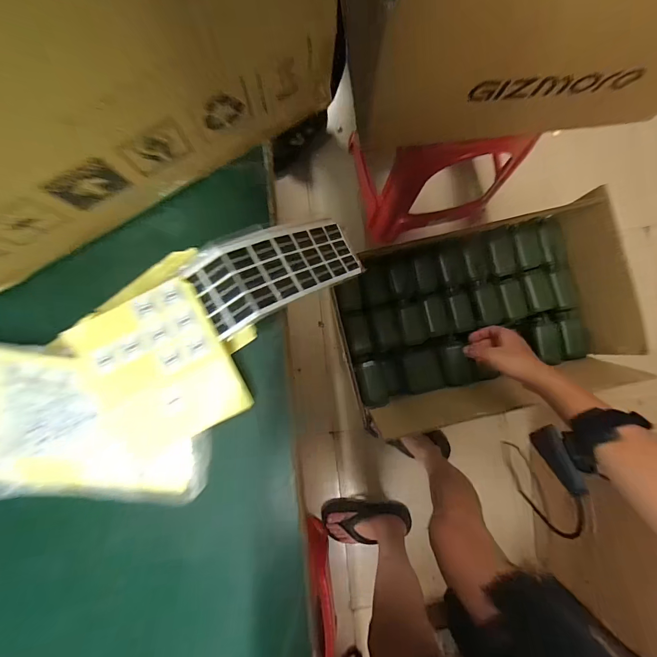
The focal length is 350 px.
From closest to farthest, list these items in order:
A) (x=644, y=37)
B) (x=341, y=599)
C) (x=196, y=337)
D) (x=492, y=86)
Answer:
(x=196, y=337) < (x=492, y=86) < (x=644, y=37) < (x=341, y=599)

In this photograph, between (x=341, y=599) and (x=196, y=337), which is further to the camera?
(x=341, y=599)

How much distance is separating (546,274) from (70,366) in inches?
33.04

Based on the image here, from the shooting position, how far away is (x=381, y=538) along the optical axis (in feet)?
2.82

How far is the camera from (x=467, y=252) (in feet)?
2.47

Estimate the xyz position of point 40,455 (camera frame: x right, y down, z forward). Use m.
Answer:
(-0.214, 0.094, 0.263)

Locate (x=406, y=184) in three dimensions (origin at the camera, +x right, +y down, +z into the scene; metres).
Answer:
(0.189, -0.346, 0.853)

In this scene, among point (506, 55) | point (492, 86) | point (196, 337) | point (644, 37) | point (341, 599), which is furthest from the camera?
point (341, 599)

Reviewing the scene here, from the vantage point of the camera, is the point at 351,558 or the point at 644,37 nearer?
the point at 644,37

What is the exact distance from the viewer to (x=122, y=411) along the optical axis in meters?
0.26

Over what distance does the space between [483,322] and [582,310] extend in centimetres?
19.9

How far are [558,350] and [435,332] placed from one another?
0.859 ft

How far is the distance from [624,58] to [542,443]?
67.6cm

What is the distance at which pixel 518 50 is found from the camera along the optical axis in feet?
2.38

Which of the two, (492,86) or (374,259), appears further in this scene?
(374,259)

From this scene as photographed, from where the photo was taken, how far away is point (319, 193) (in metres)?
1.06

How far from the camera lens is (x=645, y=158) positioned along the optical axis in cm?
111.7

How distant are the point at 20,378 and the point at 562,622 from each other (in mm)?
548

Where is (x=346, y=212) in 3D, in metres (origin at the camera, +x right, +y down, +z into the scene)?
(0.057, -0.365, 1.117)

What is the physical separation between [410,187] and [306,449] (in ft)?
2.41

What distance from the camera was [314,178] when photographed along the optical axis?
1049mm

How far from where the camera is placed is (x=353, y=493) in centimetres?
99.2

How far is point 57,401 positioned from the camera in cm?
26.0
